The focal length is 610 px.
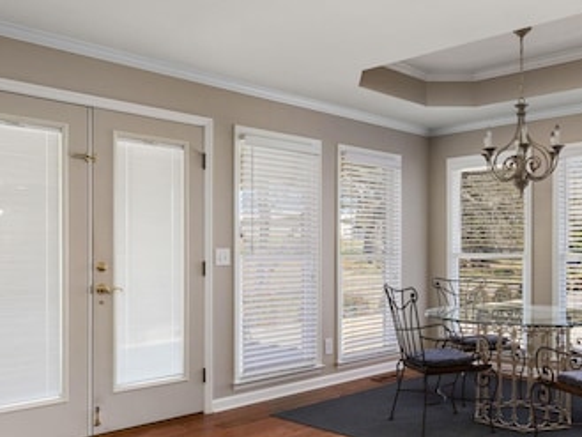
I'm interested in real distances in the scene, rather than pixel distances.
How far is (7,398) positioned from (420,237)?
4.05 meters

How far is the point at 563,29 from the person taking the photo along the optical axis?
4185mm

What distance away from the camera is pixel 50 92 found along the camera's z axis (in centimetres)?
381

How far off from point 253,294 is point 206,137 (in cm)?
125

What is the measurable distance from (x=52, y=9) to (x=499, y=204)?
412cm

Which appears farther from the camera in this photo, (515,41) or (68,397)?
(515,41)

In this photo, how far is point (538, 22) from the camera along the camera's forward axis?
11.2 ft

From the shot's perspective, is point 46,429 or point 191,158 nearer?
point 46,429

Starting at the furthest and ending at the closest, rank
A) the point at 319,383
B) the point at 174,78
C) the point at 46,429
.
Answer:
1. the point at 319,383
2. the point at 174,78
3. the point at 46,429

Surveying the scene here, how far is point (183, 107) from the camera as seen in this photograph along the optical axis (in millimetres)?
4435

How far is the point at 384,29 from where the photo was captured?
3632 mm

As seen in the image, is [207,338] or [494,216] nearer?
[207,338]

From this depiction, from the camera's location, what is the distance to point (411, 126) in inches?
242

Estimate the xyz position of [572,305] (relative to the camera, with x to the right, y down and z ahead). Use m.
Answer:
(2.47, 0.76, 5.14)

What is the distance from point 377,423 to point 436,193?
2905 mm

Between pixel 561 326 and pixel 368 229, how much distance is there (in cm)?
242

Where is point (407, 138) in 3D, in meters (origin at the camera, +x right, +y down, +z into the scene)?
(1.19, -0.80, 6.15)

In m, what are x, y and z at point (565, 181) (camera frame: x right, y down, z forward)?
(2.43, -0.33, 5.26)

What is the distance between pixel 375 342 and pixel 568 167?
237 cm

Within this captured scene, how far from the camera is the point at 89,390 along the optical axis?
12.7 feet

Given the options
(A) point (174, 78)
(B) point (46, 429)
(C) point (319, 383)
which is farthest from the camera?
(C) point (319, 383)

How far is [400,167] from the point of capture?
6.04 metres

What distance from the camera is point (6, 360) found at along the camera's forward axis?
3.58 metres
